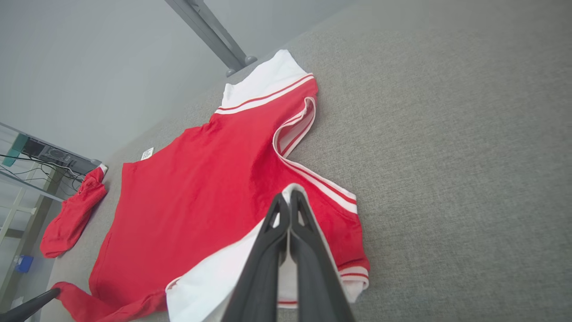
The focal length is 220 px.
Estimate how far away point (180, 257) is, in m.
0.256
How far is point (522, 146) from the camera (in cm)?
14.5
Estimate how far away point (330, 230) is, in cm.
17.9
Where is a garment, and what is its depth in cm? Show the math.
Location: (64, 229)
Edge pixels: (47, 257), (104, 165)
Size in the image = √((104 - 47)² + (257 - 165)²) = 108 px
Actual size ≈ 23.0 cm
Depth = focal length × actual size / size in the image = 220 × 23.0 / 108 = 46.9 cm
